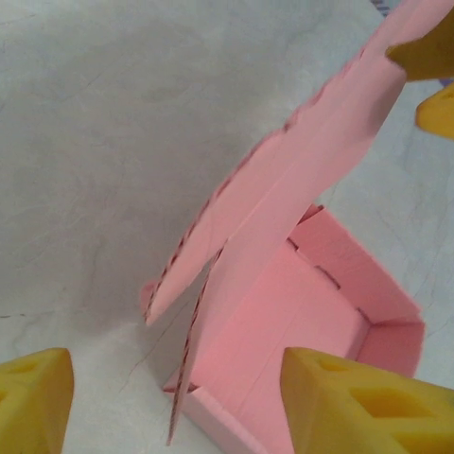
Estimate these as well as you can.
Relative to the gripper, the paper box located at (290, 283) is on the right.
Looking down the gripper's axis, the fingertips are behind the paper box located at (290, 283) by 15.4 centimetres.
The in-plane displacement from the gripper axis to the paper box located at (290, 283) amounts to 8.4 centimetres right and 8.0 centimetres down.
